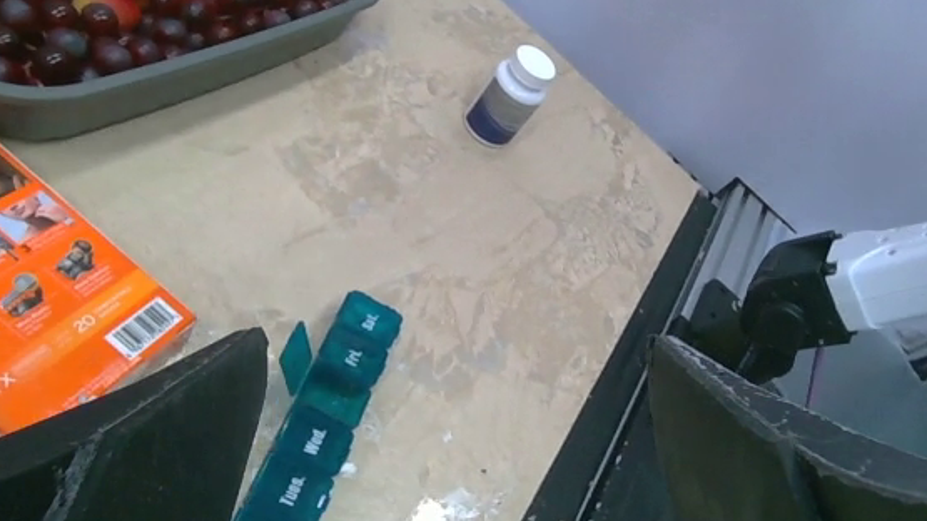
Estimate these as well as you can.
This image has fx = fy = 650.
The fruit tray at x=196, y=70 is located 355 mm from the end effector's fingertips.
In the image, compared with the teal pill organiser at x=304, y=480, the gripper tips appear higher.
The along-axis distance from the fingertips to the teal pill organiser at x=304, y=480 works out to 54 mm.
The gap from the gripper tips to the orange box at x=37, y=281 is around 285 mm.
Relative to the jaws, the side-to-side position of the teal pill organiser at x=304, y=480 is 89 mm left.
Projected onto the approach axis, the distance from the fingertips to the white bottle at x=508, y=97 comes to 379 mm.
